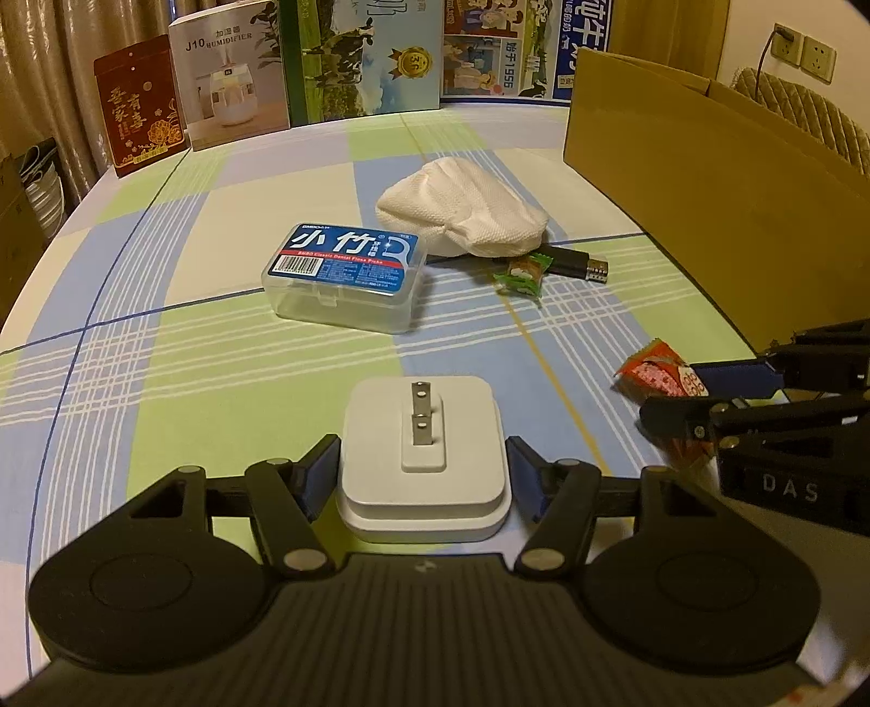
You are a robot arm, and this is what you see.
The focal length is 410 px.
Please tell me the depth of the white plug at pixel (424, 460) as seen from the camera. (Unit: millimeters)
129
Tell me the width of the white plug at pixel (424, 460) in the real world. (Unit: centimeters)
5.6
